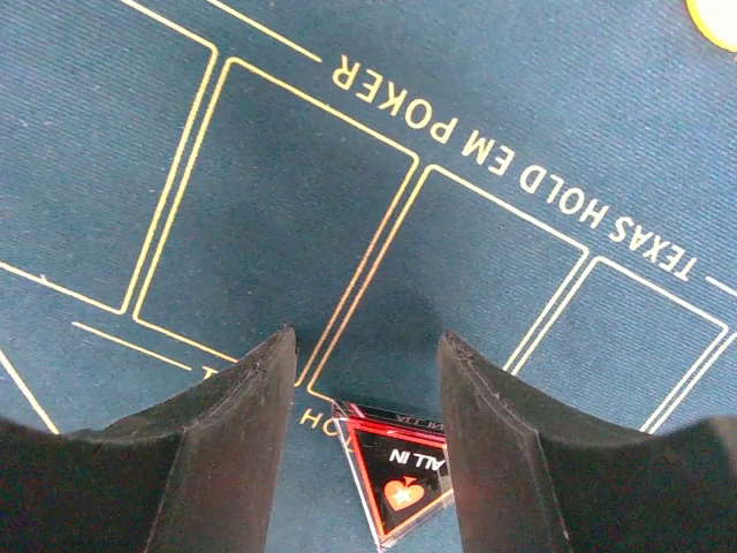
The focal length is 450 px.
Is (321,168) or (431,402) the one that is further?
(431,402)

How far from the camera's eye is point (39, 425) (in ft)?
0.53

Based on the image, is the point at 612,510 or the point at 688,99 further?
the point at 688,99

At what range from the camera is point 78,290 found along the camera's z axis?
145 mm

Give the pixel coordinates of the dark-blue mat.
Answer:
[289, 196]

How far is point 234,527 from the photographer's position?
8.3 cm

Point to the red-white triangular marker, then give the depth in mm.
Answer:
(401,467), 166 mm

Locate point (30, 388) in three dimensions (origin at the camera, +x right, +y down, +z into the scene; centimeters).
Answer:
(-11.9, 3.8, 15.7)

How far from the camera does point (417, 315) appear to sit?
15.1 cm

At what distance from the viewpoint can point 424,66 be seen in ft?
0.41

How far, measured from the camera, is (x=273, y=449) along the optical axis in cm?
11.5

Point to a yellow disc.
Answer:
(716, 14)

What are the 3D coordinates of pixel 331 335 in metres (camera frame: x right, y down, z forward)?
(-0.013, 0.019, 0.153)

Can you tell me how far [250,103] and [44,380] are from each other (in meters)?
0.12

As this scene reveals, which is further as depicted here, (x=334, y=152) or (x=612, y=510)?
(x=334, y=152)

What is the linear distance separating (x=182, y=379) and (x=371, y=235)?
0.08 m

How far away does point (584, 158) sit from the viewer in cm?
13.4

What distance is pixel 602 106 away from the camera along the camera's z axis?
12.9cm

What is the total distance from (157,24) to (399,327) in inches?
4.42

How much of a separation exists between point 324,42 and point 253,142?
1.32 inches
